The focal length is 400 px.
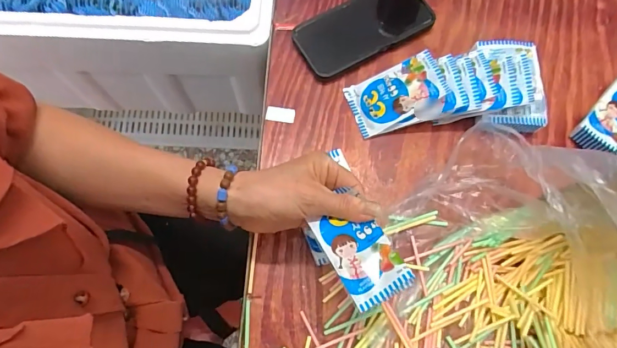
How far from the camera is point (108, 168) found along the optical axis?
336mm

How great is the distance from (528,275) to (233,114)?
1.641 ft

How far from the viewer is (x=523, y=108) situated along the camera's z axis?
43.1 centimetres

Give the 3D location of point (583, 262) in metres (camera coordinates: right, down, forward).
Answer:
(0.261, 0.084, 0.376)

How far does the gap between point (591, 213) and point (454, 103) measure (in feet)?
0.532

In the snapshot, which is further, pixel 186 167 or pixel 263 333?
pixel 263 333

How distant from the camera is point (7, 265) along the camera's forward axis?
0.744 ft

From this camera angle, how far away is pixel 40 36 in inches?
18.70

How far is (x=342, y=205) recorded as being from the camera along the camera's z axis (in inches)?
12.76

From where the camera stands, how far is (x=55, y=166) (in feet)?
1.090

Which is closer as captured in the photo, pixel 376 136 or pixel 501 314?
pixel 501 314

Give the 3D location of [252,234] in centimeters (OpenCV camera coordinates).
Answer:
(-5.7, 6.3, 40.7)

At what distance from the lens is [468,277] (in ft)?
1.299

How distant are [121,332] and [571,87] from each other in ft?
1.798

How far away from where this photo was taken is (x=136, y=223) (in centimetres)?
45.6

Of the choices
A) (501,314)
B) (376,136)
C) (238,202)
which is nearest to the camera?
(238,202)

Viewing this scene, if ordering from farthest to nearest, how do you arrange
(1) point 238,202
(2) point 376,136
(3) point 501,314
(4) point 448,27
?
(4) point 448,27 → (2) point 376,136 → (3) point 501,314 → (1) point 238,202

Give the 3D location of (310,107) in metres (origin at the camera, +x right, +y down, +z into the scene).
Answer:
(0.002, -0.077, 0.458)

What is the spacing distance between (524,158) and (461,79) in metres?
0.114

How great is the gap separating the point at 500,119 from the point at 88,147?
1.350ft

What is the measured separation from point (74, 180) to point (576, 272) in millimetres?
466

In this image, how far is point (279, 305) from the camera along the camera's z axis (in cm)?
39.2
